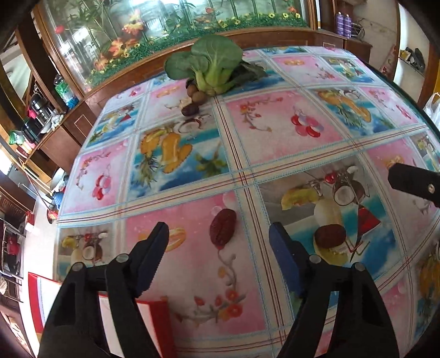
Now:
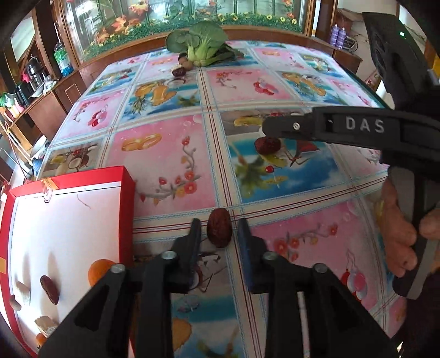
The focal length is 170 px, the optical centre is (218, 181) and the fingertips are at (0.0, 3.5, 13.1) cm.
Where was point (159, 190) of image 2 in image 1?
[197, 312]
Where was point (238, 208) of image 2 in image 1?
[289, 326]
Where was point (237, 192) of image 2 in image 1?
[290, 311]
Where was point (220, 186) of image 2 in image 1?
[271, 306]
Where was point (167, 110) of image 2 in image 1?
[185, 183]
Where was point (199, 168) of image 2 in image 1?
[243, 285]
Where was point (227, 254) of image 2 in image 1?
out of view
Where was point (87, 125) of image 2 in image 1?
[92, 196]
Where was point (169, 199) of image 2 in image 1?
[212, 322]
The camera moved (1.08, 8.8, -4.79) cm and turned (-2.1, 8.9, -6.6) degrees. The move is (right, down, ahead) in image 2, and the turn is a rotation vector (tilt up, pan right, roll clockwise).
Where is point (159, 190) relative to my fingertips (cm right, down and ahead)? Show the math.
In image 1: (197, 312)
Lens distortion: too large to triangulate
Depth ~ 15.1 cm
Right of the camera ~ -5.5 cm
Down from the camera ~ 0.9 cm
From the fingertips = (right, down, depth) - fingertips = (-5.5, 0.9, 15.1) - (0.0, 3.5, 13.1) = (-5.5, -2.6, 2.0) cm
Between the fingers? no
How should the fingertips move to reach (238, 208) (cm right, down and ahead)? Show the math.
In image 1: (289, 326)
Lens distortion: too large to triangulate
Depth ~ 14.0 cm
Right of the camera = (x - centre x) * depth / focal length = (238 - 218) * 14.0 / 170 = 1.6 cm
Down from the camera = (y - centre y) * depth / focal length = (208 - 181) * 14.0 / 170 = 2.2 cm
From the fingertips = (right, down, depth) - fingertips = (1.6, 2.2, 14.0) - (0.0, 3.5, 13.1) = (1.6, -1.3, 0.9) cm
Between the fingers? maybe
